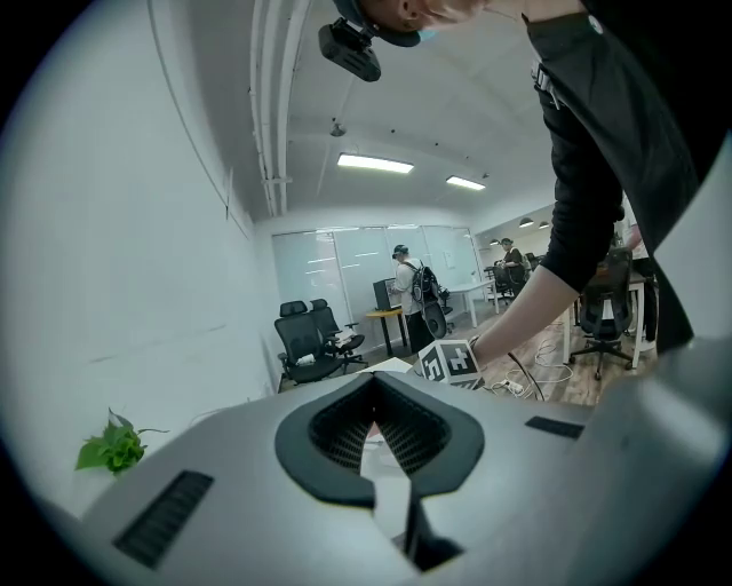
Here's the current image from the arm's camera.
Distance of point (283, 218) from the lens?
approx. 275.4 cm

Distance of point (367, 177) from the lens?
approx. 339.0 cm

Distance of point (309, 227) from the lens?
approx. 293.9 cm

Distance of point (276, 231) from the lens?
approx. 268.3 cm

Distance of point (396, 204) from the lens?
approx. 380.5 cm

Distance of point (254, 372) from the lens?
approx. 134.0 cm

